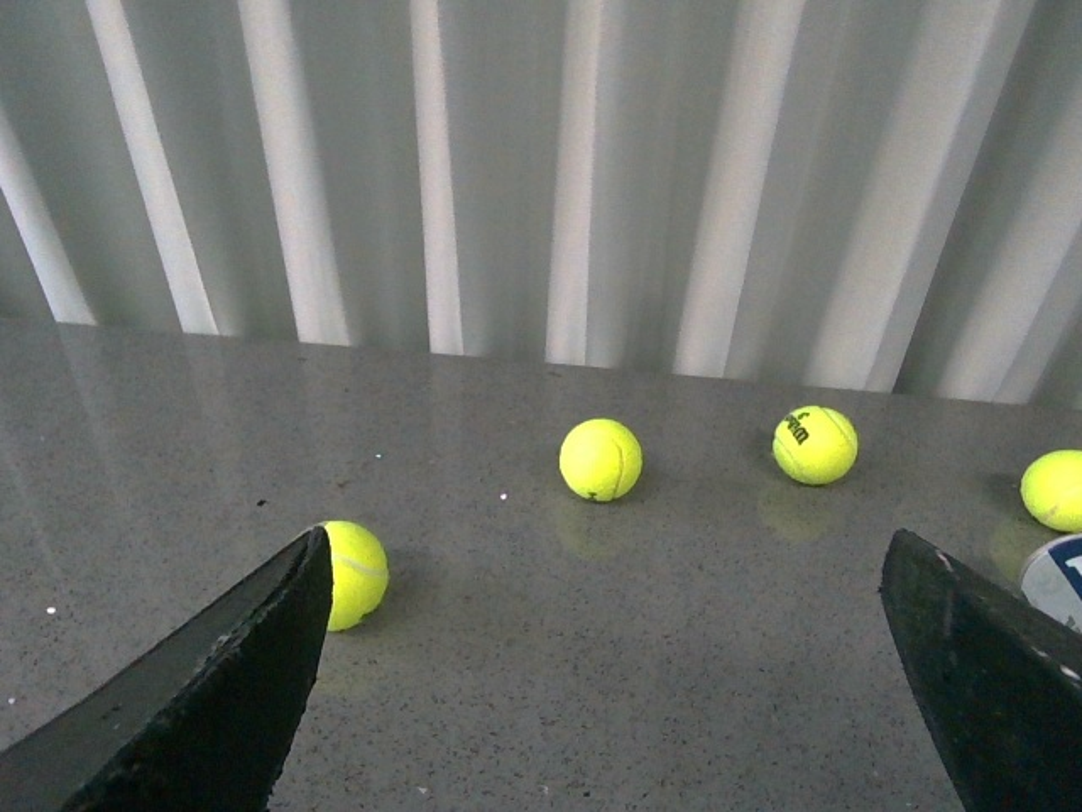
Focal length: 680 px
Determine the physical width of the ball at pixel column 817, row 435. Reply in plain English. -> Maybe 6.8 centimeters.
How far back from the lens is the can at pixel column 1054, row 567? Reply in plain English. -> The camera is 43.1 centimeters from the can at pixel column 1054, row 567.
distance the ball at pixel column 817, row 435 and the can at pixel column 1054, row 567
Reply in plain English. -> About 18.5 centimeters apart.
